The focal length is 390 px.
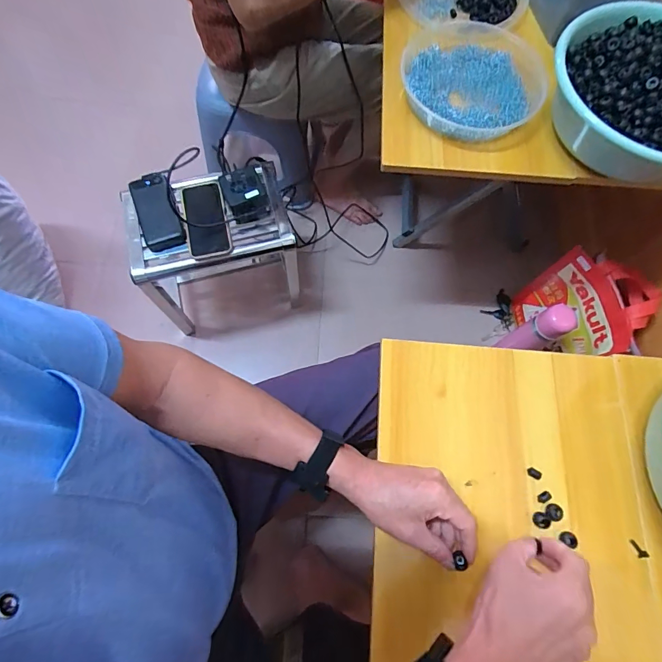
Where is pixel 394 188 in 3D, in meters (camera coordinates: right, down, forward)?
(0.170, -0.383, 1.061)

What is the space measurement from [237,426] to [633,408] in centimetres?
47.7

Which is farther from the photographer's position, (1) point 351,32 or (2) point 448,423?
(1) point 351,32

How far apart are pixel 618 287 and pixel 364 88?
612 mm

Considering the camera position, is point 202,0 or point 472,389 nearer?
point 472,389

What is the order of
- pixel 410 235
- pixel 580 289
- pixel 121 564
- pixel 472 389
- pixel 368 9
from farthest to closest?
pixel 410 235 > pixel 580 289 > pixel 368 9 > pixel 472 389 > pixel 121 564

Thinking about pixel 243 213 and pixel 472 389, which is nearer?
pixel 472 389

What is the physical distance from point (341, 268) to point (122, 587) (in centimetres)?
84.0

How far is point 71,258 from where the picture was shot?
0.915 metres

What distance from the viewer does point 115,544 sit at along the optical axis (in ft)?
0.858

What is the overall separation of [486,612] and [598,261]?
2.247 ft

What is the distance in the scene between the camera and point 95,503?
0.824 ft

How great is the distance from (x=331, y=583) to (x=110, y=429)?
0.675 m

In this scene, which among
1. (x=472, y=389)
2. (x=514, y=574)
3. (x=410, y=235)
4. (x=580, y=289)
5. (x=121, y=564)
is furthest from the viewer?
(x=410, y=235)

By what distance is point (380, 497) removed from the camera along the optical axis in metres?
0.388

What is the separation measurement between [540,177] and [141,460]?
0.617 metres

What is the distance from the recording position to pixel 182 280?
90.2 centimetres

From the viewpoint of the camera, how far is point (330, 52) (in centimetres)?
70.2

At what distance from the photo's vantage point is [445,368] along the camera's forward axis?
0.479m

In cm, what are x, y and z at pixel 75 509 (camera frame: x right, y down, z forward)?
(-15.3, 10.7, 23.6)

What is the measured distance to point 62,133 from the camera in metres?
1.609

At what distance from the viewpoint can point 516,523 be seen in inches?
17.08

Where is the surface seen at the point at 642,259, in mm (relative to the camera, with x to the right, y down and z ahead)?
(619, -141, 783)
